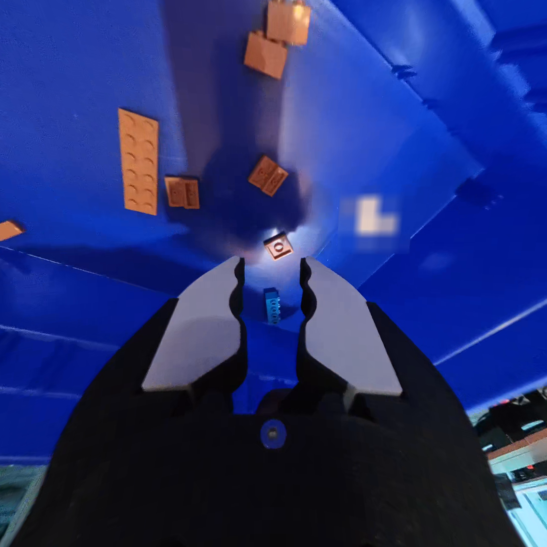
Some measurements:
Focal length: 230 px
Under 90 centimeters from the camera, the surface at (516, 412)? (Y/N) N
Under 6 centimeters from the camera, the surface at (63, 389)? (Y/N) N
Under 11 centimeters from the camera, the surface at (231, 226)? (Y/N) N
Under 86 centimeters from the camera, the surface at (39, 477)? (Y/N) N
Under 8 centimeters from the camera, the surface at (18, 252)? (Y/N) N
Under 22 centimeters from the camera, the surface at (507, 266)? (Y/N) Y
